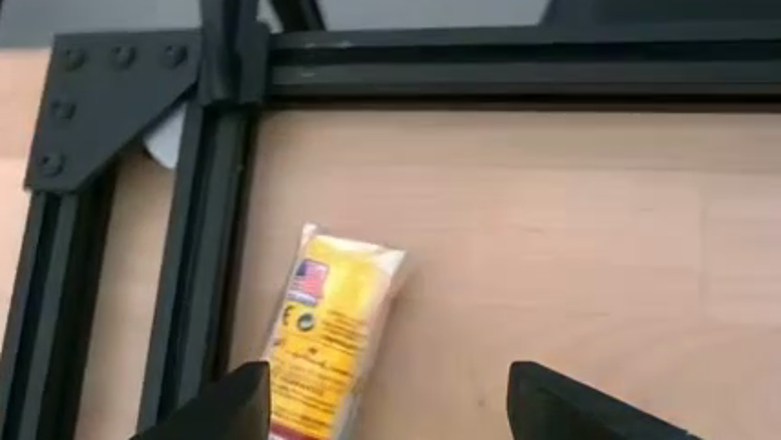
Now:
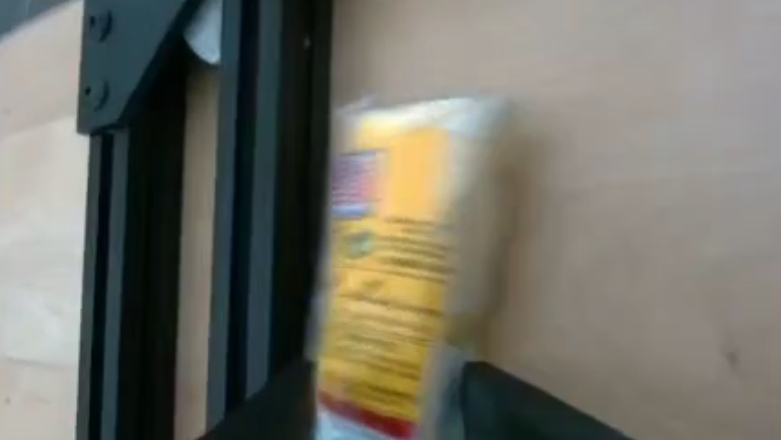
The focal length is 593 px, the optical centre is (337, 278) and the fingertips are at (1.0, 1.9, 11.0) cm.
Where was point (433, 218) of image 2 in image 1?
[357, 316]
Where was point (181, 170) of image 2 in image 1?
[105, 237]
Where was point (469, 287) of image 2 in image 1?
[367, 360]
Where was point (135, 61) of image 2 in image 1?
[97, 148]
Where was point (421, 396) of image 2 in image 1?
[332, 424]
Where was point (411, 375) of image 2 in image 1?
[329, 411]
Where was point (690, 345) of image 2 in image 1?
[461, 395]
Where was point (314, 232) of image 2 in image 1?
[232, 302]
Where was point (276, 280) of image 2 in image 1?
[207, 334]
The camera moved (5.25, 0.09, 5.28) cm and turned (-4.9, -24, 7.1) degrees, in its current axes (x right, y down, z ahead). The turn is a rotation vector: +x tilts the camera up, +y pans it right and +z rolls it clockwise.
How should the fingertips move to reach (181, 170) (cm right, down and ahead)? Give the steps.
In image 1: (105, 237)
Lens distortion: small
With the camera's turn undone = (105, 237) rotated by (4.9, 24, -7.1) degrees = (357, 202)
Shift in x = 357 - 181 = 176 px
Pixels from centre = 357 - 337 = 20 px
Depth = (focal length * move right - pixels from centre * move ahead) / shift = (593 * 5.25 - 20 * 5.28) / 176 = (3113.25 - 105.6) / 176 = 3007.65 / 176 = 17.1 cm
Right of the camera = (x - centre x) * depth / focal length = (181 - 337) * 17.1 / 593 = -4.5 cm
Down from the camera = (y - centre y) * depth / focal length = (170 - 278) * 17.1 / 593 = -3.1 cm
From the fingertips = (right, down, depth) - fingertips = (-4.5, -3.1, 17.1) - (1.0, 1.9, 11.0) = (-5.5, -5.0, 6.1) cm
Is that point where the fingertips would close? no
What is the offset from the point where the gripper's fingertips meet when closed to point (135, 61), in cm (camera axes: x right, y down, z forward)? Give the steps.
In image 1: (97, 148)
Lens distortion: small
With the camera's turn undone = (97, 148) rotated by (4.9, 24, -7.1) degrees = (339, 120)
Shift in x = 339 - 135 = 204 px
Pixels from centre = 339 - 337 = 2 px
Depth = (focal length * move right - pixels from centre * move ahead) / shift = (593 * 5.25 - 2 * 5.28) / 204 = (3113.25 - 10.56) / 204 = 3102.69 / 204 = 15.2 cm
Right of the camera = (x - centre x) * depth / focal length = (135 - 337) * 15.2 / 593 = -5.2 cm
Down from the camera = (y - centre y) * depth / focal length = (61 - 278) * 15.2 / 593 = -5.6 cm
From the fingertips = (right, down, depth) - fingertips = (-5.2, -5.6, 15.2) - (1.0, 1.9, 11.0) = (-6.2, -7.5, 4.2) cm
Is that point where the fingertips would close? no
